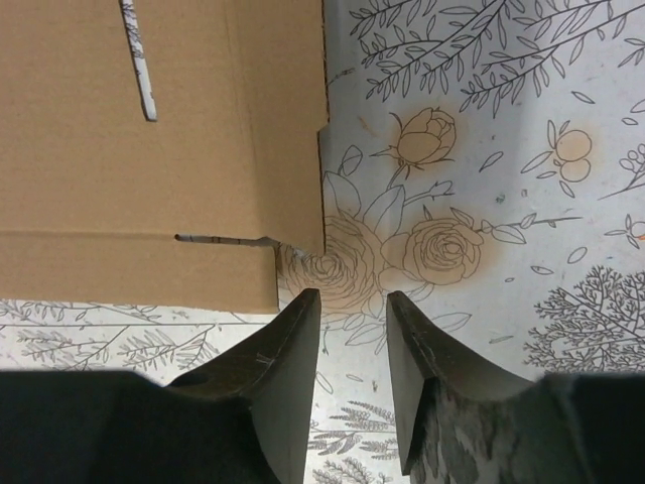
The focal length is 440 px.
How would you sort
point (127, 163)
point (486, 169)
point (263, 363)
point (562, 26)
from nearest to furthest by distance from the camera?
point (263, 363), point (562, 26), point (486, 169), point (127, 163)

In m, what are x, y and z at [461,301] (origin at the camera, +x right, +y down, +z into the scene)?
(0.051, 0.022, 0.156)

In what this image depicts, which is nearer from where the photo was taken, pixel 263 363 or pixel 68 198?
pixel 263 363

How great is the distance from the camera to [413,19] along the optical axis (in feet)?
0.398

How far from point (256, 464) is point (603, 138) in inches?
5.04

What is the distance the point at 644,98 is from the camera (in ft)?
0.384

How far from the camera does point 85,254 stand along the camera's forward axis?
17.8cm

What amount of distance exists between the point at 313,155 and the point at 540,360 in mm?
115

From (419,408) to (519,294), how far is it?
93mm

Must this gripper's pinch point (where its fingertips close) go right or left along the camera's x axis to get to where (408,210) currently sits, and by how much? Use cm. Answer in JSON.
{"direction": "right", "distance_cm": 1.9}

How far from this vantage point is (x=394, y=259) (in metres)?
0.154

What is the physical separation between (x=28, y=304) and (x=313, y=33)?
169 millimetres

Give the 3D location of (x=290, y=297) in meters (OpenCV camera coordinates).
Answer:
(-0.012, 0.022, 0.170)

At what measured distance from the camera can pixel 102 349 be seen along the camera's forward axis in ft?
0.662

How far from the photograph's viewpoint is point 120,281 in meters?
0.178

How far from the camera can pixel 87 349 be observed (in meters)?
0.203

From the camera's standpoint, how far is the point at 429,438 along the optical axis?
0.065 metres

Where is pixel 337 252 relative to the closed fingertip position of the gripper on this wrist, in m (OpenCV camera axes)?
(-0.005, -0.016, 0.009)

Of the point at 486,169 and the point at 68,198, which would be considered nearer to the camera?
the point at 486,169

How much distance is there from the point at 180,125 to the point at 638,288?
6.48 inches

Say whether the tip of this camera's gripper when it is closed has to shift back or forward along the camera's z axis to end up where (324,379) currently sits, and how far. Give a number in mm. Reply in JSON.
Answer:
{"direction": "forward", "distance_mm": 36}

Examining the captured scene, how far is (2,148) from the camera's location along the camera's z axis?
16.5 cm

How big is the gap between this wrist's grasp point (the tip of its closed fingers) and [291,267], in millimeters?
29

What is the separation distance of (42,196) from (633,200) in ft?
0.678

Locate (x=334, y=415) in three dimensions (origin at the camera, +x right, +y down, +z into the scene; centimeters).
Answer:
(0.5, 7.7, 19.3)

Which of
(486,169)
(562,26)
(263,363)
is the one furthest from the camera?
(486,169)

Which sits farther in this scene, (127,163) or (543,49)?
(127,163)
